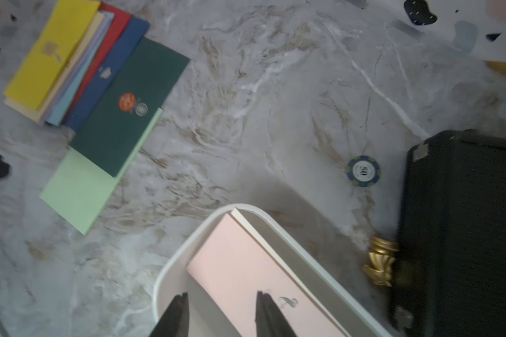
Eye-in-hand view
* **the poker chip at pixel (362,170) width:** 0.042 meters
